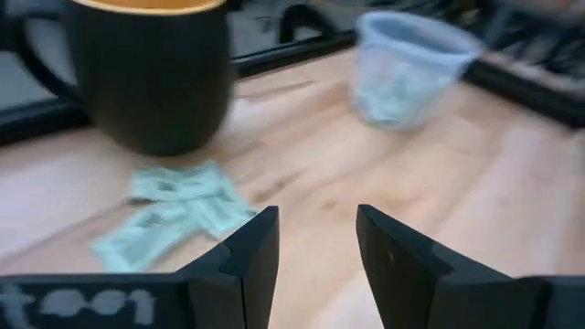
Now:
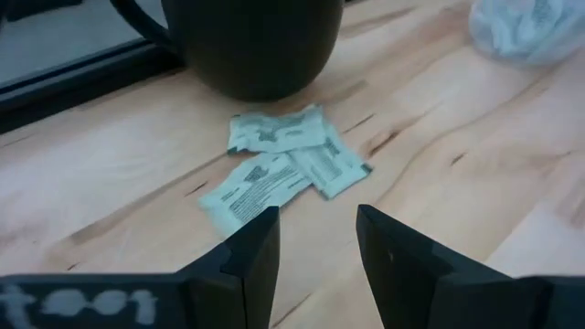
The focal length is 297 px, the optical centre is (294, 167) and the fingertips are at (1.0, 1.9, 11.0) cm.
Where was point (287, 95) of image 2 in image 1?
[187, 150]
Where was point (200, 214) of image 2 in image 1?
[93, 257]
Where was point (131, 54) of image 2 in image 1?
[40, 111]
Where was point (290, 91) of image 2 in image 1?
[190, 147]
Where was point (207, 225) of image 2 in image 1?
[99, 267]
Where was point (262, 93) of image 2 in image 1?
[164, 146]
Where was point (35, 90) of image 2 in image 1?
out of view
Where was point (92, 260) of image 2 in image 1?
out of view
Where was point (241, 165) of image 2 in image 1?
[138, 213]
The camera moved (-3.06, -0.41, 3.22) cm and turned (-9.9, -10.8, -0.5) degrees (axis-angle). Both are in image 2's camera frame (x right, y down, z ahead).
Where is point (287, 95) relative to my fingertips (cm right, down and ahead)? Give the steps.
Match in image 1: (187, 150)
Lens distortion: small
With the camera's turn undone = (187, 150) rotated by (9.9, 10.8, 0.5) degrees = (246, 99)
Shift in x = 246 − 287 = -41 px
Pixels from centre = 246 − 294 = -48 px
Depth = (focal length × move right − pixels from centre × move ahead) / shift = (297 × (-3.06) − (-48) × 3.22) / (-41) = (-908.82 − (-154.56)) / (-41) = -754.26 / (-41) = 18.4 cm
Right of the camera = (x − centre x) × depth / focal length = (287 − 294) × 18.4 / 297 = -0.4 cm
Down from the camera = (y − centre y) × depth / focal length = (95 − 167) × 18.4 / 297 = -4.5 cm
From the fingertips = (right, down, depth) − fingertips = (-0.4, -4.5, 18.4) − (1.0, 1.9, 11.0) = (-1.4, -6.4, 7.4) cm
Between the fingers? no
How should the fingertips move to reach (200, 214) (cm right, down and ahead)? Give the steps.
Match in image 1: (93, 257)
Lens distortion: small, but the point shifts too little to triangulate reliably
Estimated depth ≈ 14.8 cm
Right of the camera = (x − centre x) × depth / focal length = (200 − 294) × 14.8 / 297 = -4.7 cm
Down from the camera = (y − centre y) × depth / focal length = (214 − 167) × 14.8 / 297 = 2.3 cm
From the fingertips = (right, down, depth) − fingertips = (-4.7, 2.3, 14.8) − (1.0, 1.9, 11.0) = (-5.7, 0.4, 3.8) cm
Between the fingers? no
